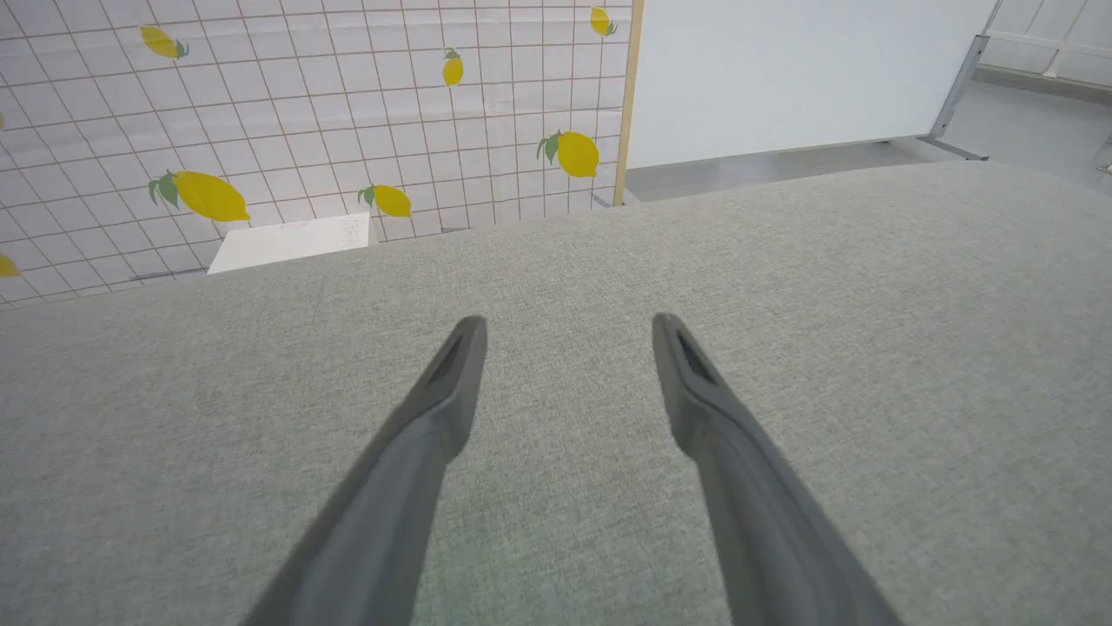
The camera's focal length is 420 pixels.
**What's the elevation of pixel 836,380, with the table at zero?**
~0 mm

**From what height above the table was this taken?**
~124 mm

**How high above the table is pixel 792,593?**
~64 mm

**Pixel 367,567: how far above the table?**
~63 mm

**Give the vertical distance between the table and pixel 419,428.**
~61 mm

